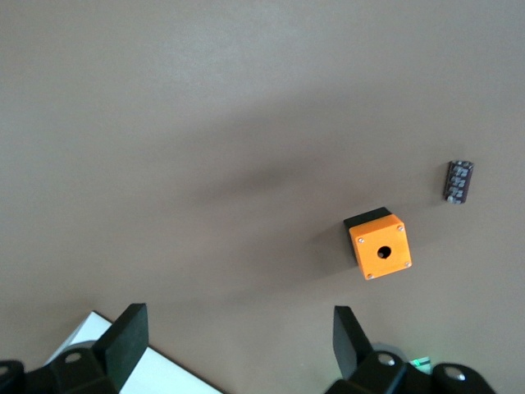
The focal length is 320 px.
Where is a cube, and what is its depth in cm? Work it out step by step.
Pixel: (379, 245)
Endpoints: (373, 219), (390, 273)
Apparent size = sqrt((390 - 373)^2 + (273 - 219)^2) = 57 px
Real size ≈ 8.5 cm
Depth = focal length * real size / apparent size = 320 * 8.5 / 57 = 47.7 cm
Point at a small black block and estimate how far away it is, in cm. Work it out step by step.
Pixel: (458, 181)
Endpoints: (453, 203), (462, 160)
Apparent size = sqrt((462 - 453)^2 + (203 - 160)^2) = 44 px
Real size ≈ 6.6 cm
Depth = focal length * real size / apparent size = 320 * 6.6 / 44 = 48.0 cm
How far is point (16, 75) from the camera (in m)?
0.417
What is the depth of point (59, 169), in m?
0.463
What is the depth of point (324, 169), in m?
0.483
